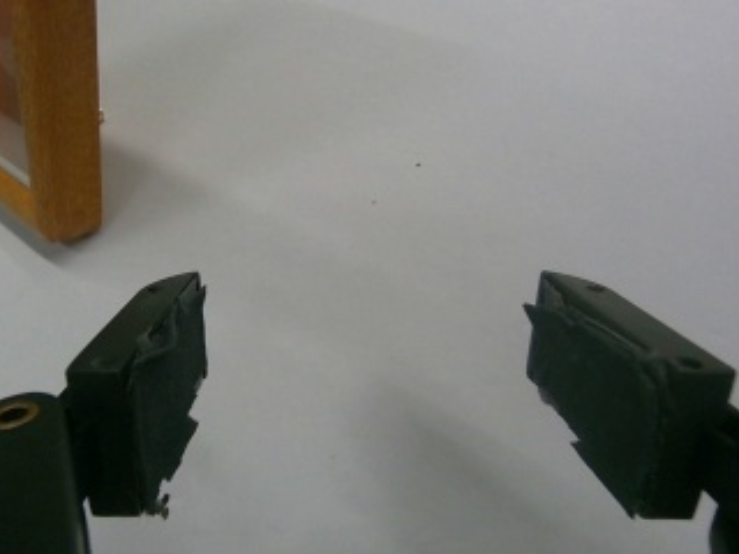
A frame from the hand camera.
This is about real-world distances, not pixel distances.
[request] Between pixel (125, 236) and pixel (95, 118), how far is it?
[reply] Approximately 4.3 cm
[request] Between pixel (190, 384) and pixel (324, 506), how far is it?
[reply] Approximately 6.0 cm
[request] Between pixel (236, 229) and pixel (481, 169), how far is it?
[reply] Approximately 9.7 cm
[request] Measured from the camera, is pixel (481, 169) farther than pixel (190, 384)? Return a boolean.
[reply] True
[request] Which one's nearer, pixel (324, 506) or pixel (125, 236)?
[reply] Pixel (324, 506)
